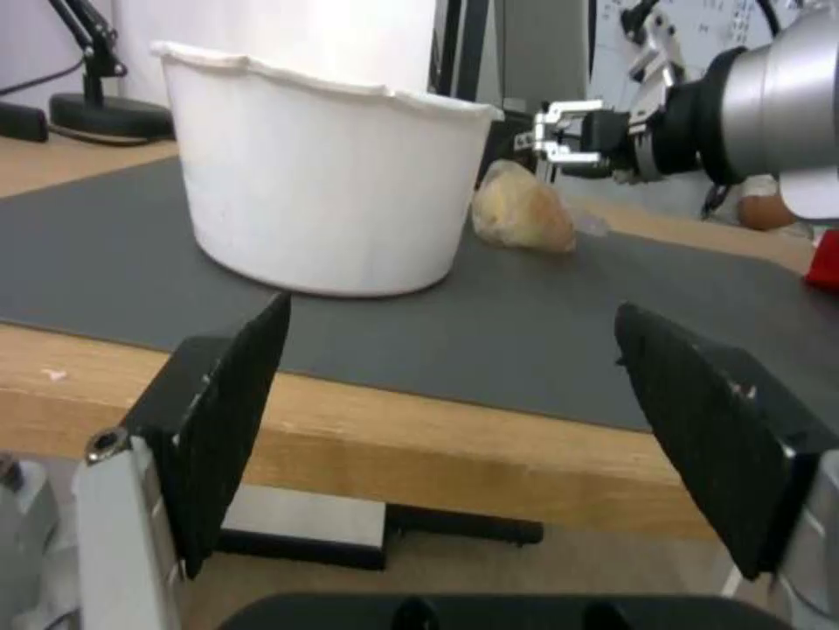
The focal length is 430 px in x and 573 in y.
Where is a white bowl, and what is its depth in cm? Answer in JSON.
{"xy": [328, 186], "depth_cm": 23.3}
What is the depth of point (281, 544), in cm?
114.5
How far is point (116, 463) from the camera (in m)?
0.07
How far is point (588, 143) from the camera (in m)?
0.40
